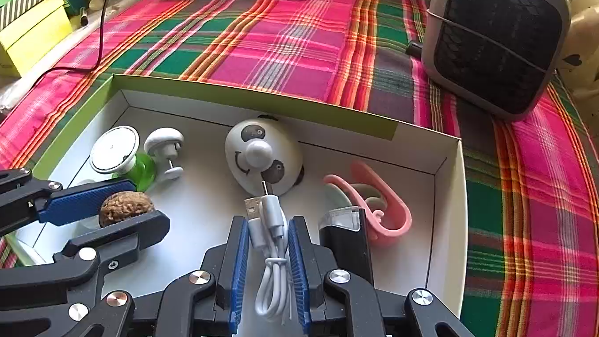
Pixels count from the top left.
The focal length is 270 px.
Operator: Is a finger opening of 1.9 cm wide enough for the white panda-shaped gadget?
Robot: no
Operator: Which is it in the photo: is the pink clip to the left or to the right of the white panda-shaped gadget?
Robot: right
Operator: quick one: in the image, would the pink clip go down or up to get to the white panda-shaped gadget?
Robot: up
